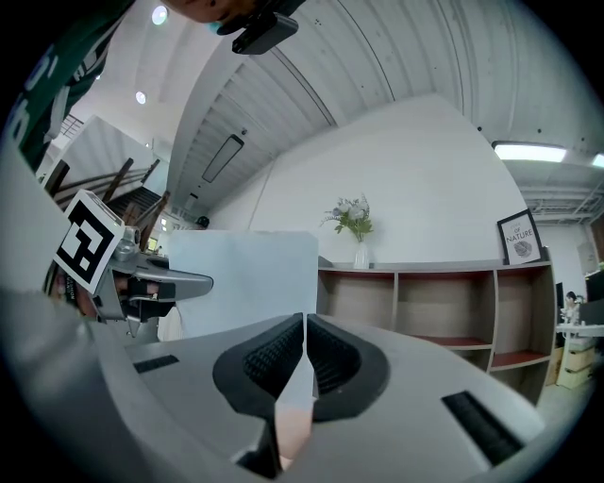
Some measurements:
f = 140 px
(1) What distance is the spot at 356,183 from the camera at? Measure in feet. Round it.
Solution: The spot at 356,183 sits about 3 feet away.
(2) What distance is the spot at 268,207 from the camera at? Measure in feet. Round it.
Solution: The spot at 268,207 sits about 5 feet away.
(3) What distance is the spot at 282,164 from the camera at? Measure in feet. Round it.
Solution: The spot at 282,164 sits about 5 feet away.
